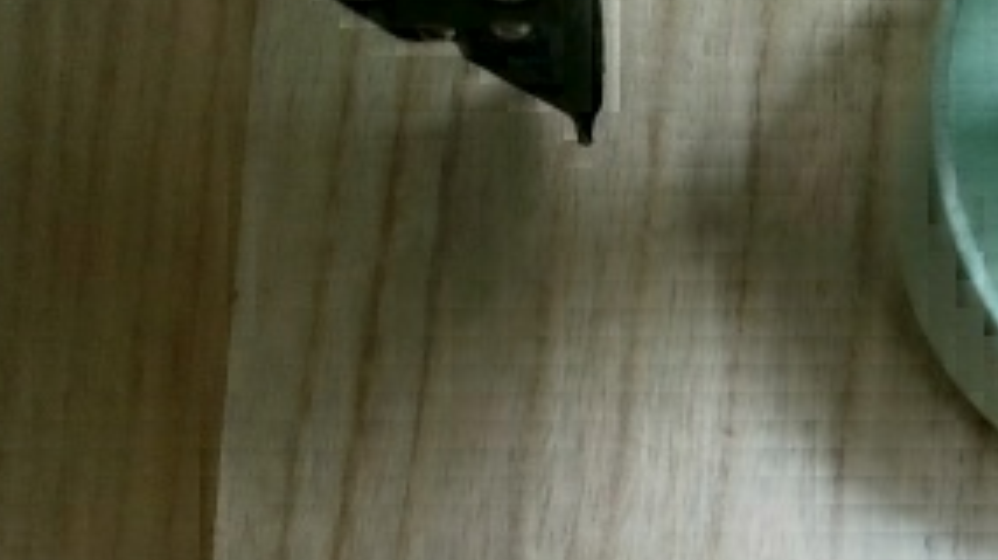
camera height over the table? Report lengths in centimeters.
The camera is at 19.0 cm.
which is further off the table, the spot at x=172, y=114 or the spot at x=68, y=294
It's the spot at x=68, y=294.
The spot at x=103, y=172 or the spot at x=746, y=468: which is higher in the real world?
The spot at x=103, y=172 is higher.
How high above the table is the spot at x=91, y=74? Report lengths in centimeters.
It's 5.0 cm up.
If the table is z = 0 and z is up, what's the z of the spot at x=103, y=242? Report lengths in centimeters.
It's 4.3 cm up.
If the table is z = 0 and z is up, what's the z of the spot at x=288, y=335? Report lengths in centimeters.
Its height is 0.0 cm.
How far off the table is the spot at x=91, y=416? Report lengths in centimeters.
Its height is 4.2 cm.
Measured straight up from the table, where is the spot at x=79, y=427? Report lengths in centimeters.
Its height is 4.5 cm.
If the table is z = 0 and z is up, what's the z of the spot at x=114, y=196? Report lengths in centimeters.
Its height is 4.2 cm.
